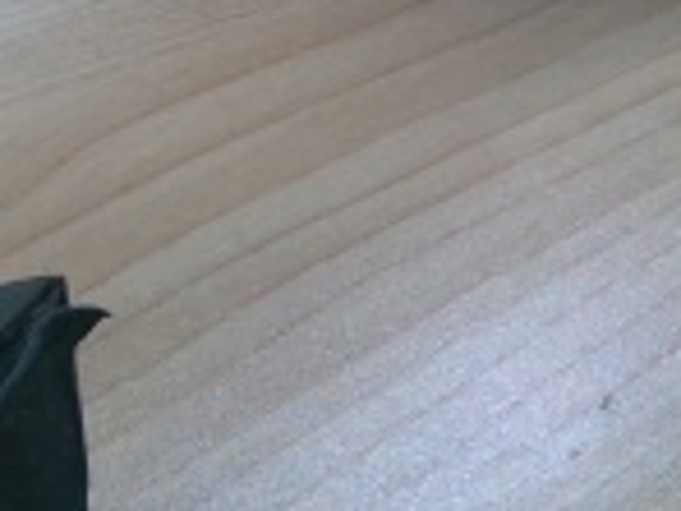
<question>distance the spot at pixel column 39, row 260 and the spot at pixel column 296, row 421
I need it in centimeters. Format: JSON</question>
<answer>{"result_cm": 4.3}</answer>
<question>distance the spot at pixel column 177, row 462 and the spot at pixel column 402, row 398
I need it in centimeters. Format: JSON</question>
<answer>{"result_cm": 3.0}</answer>
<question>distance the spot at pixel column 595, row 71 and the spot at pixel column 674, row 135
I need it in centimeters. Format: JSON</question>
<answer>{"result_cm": 1.8}</answer>
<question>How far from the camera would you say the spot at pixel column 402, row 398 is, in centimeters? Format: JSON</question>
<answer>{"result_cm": 13.1}</answer>
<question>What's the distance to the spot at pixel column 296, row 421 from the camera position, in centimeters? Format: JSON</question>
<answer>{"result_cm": 12.8}</answer>
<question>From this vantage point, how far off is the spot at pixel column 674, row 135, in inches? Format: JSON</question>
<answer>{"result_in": 6.5}</answer>
